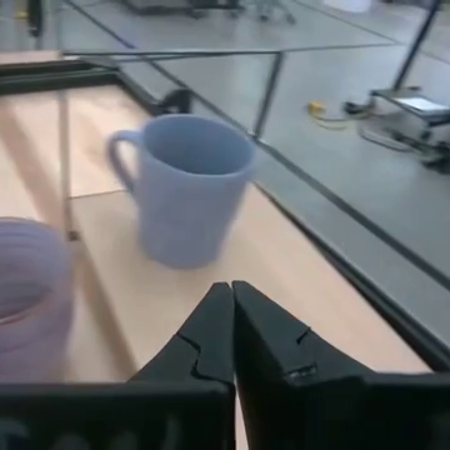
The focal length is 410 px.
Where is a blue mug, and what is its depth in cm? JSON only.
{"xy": [188, 188], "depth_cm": 27.0}
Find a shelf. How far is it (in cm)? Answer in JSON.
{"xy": [159, 294], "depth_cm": 30.4}
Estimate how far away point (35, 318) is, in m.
0.216
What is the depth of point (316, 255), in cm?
36.5
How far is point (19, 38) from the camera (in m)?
3.212
